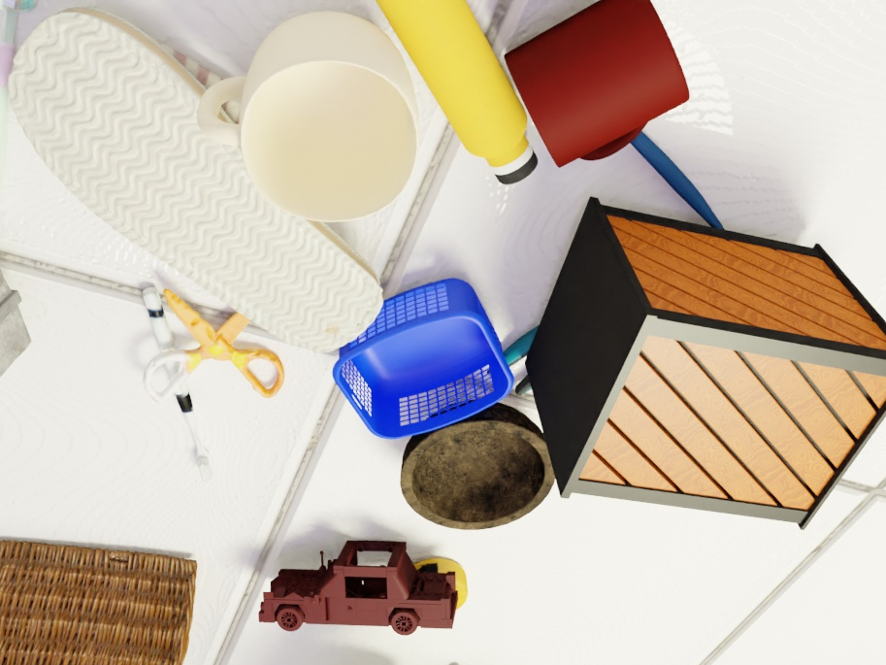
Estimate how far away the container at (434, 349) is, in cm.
64.3
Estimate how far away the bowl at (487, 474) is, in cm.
71.0
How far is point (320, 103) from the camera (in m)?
0.45
